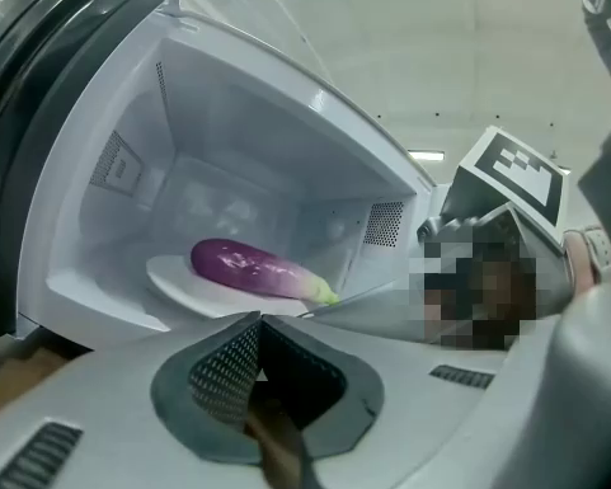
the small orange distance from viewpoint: no small orange in this image
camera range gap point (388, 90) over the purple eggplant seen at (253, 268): 227.5 cm
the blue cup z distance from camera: no blue cup in view
